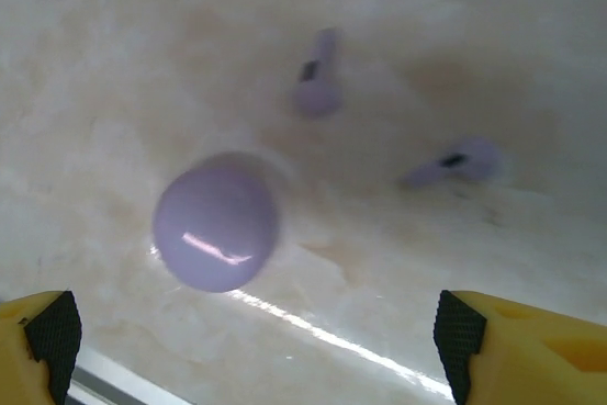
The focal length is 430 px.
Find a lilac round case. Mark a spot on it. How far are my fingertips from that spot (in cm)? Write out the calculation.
Where the fingertips would meet: pixel (258, 312), depth ≈ 9.3 cm
Lilac round case: pixel (215, 218), depth ≈ 16.9 cm
Ahead = object depth - fingertip depth = 16.9 - 9.3 = 7.6 cm
Right of the fingertips ≈ -1.6 cm
Down from the fingertips ≈ -0.8 cm
Straight-line distance = sqrt(ahead^2 + right^2 + down^2) = sqrt(7.6^2 + (-1.6)^2 + (-0.8)^2) = 7.8 cm
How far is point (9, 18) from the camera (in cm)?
20.3
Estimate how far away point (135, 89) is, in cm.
18.9
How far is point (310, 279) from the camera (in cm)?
17.3
